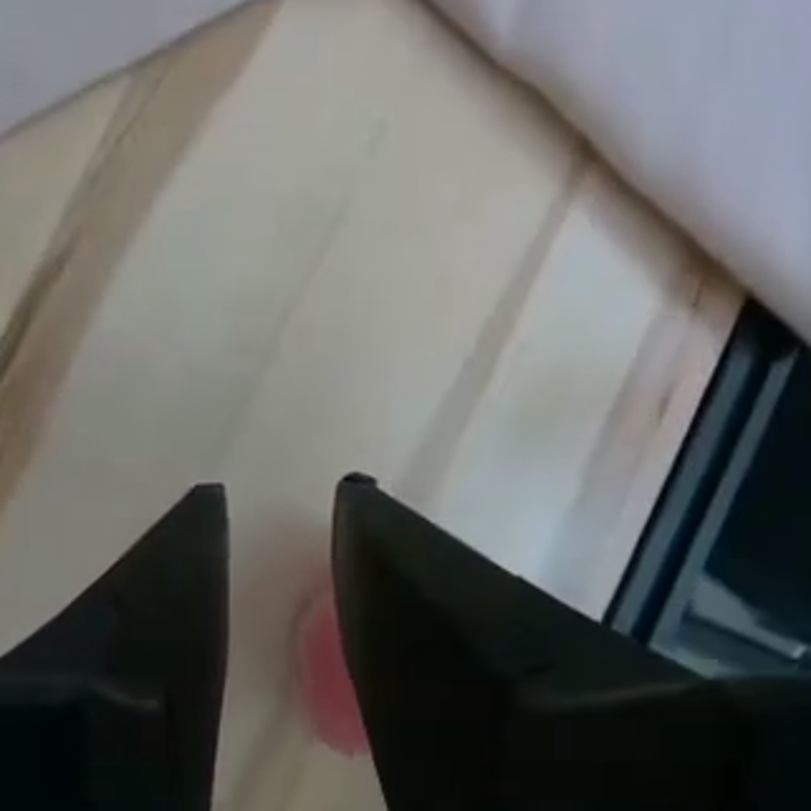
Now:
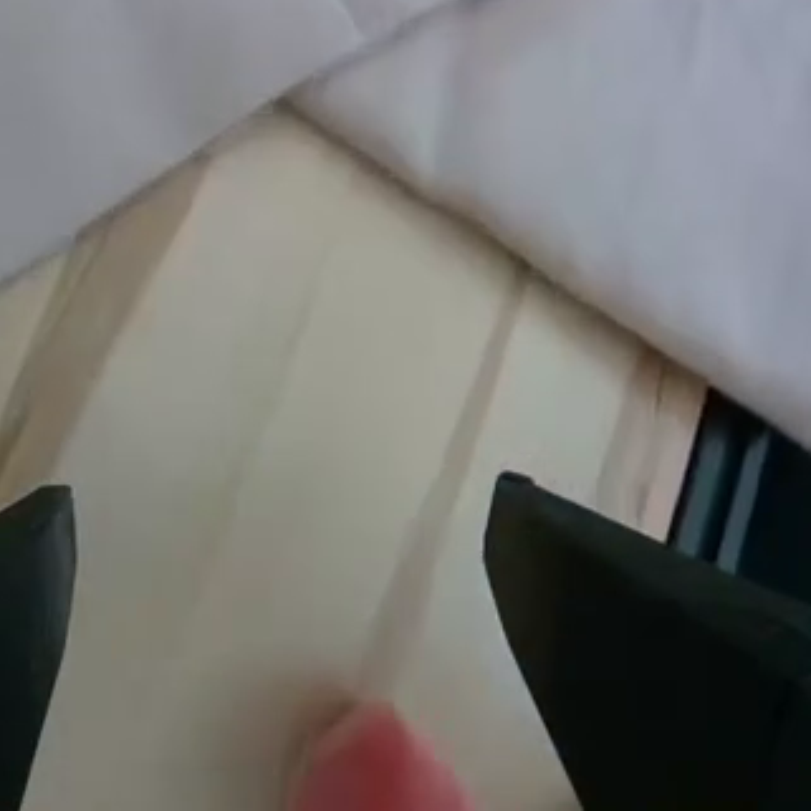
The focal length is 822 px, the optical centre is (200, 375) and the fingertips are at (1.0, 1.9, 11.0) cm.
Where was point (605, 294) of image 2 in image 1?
[662, 190]
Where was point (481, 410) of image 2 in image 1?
[522, 295]
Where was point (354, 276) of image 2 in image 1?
[414, 140]
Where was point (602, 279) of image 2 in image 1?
[663, 171]
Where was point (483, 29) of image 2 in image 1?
out of view
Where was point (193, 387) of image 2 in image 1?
[240, 238]
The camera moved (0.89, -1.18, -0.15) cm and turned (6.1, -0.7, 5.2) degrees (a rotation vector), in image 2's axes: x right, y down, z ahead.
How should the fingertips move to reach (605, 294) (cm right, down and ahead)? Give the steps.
In image 1: (662, 190)
Lens distortion: small
Corrected for the turn = (662, 190) rotated by (-6.1, 0.7, -5.2) degrees = (651, 238)
Shift in y = 238 − 294 = -56 px
Pixels from centre = 238 − 375 = -137 px
Depth = (focal length × move down − pixels from centre × move ahead) ÷ shift = (822 × (-1.18) − (-137) × (-0.15)) ÷ (-56) = (-969.96 − 20.55) ÷ (-56) = -990.51 ÷ (-56) = 17.7 cm
Right of the camera = (x − centre x) × depth ÷ focal length = (605 − 200) × 17.7 ÷ 822 = 8.7 cm
Down from the camera = (y − centre y) × depth ÷ focal length = (294 − 375) × 17.7 ÷ 822 = -1.7 cm
From the fingertips = (right, down, depth) − fingertips = (8.7, -1.7, 17.7) − (1.0, 1.9, 11.0) = (7.7, -3.6, 6.7) cm
Between the fingers? no
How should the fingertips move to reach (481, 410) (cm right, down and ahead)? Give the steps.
In image 1: (522, 295)
Lens distortion: small
Corrected for the turn = (522, 295) rotated by (-6.1, 0.7, -5.2) degrees = (527, 353)
Shift in y = 353 − 410 = -57 px
Pixels from centre = 353 − 375 = -22 px
Depth = (focal length × move down − pixels from centre × move ahead) ÷ shift = (822 × (-1.18) − (-22) × (-0.15)) ÷ (-57) = (-969.96 − 3.3) ÷ (-57) = -973.26 ÷ (-57) = 17.1 cm
Right of the camera = (x − centre x) × depth ÷ focal length = (481 − 200) × 17.1 ÷ 822 = 5.8 cm
Down from the camera = (y − centre y) × depth ÷ focal length = (410 − 375) × 17.1 ÷ 822 = 0.7 cm
From the fingertips = (right, down, depth) − fingertips = (5.8, 0.7, 17.1) − (1.0, 1.9, 11.0) = (4.8, -1.2, 6.1) cm
Between the fingers? no
